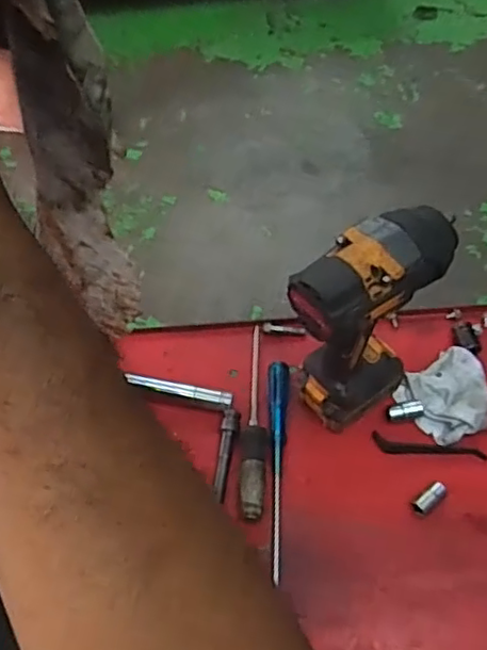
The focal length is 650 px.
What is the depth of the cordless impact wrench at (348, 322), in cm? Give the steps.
Opposite edges: (424, 204), (329, 428)
Actual size across the line of sight ≈ 24.9 cm
Apparent size = √((424 - 329)² + (428 - 204)²) = 243 px
Distance = focal length × actual size / apparent size = 650 × 24.9 / 243 = 66.6 cm
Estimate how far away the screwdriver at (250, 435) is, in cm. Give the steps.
Opposite edges: (257, 323), (252, 522)
Actual size across the line of sight ≈ 23.3 cm
Apparent size = √((257 - 252)² + (522 - 323)²) = 199 px
Distance = focal length × actual size / apparent size = 650 × 23.3 / 199 = 76.1 cm
